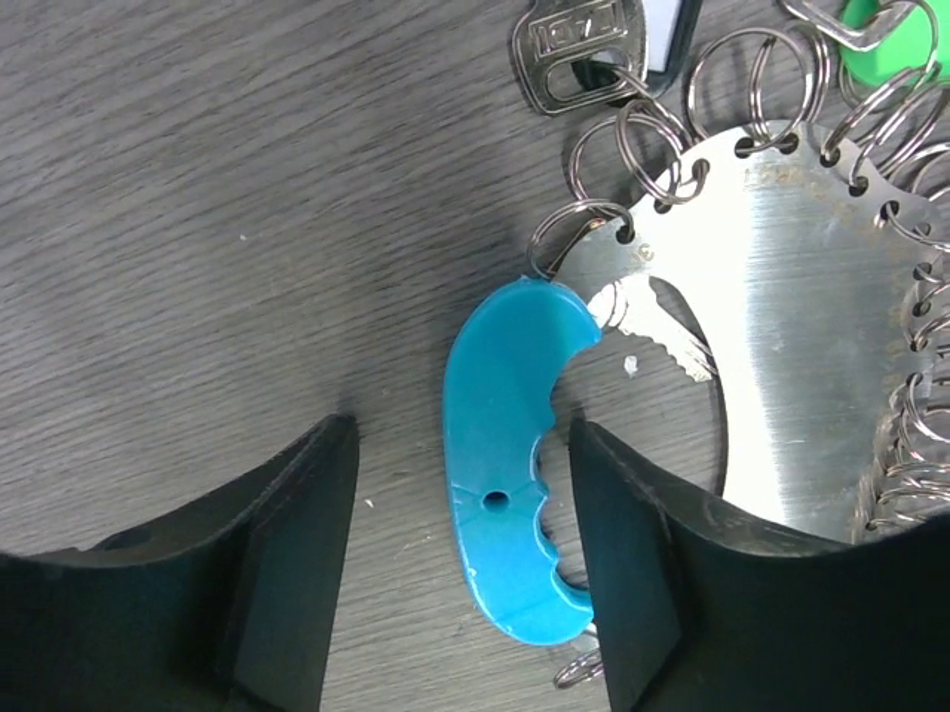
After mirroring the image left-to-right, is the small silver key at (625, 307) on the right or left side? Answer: left
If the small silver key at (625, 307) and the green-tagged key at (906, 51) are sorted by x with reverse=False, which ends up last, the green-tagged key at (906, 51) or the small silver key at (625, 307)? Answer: the green-tagged key
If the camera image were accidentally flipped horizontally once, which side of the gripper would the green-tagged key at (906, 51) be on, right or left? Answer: left
